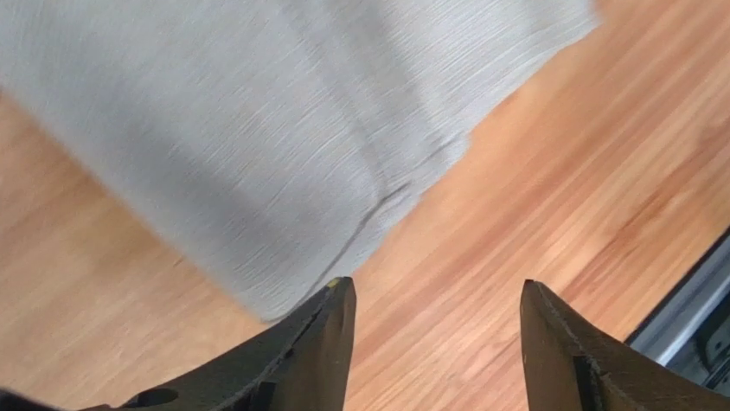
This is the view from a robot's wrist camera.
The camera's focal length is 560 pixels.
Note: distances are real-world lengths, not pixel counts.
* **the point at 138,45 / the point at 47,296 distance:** 7cm
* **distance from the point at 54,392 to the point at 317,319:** 10cm
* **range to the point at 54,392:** 17cm
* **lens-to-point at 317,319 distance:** 11cm
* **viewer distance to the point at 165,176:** 16cm
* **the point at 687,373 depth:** 34cm
